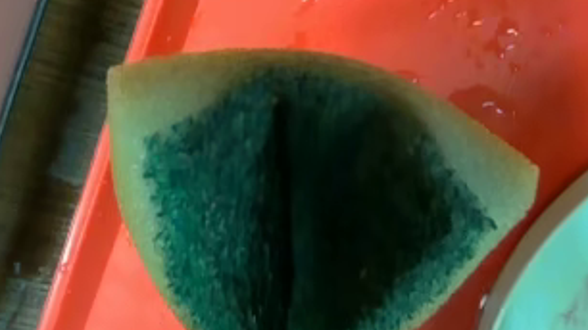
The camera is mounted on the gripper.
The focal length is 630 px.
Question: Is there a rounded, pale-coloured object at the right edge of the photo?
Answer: Yes, there is.

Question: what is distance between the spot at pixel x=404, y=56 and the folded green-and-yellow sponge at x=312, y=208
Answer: Just about 12.2 cm.

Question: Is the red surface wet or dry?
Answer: It is wet, with drops of water on it.

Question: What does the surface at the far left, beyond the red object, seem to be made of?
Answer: It seems to be made of dark brown wood.

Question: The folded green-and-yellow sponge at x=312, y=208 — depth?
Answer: I'd say 7.6 cm.

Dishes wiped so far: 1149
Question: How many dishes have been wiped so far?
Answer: 1149 dishes

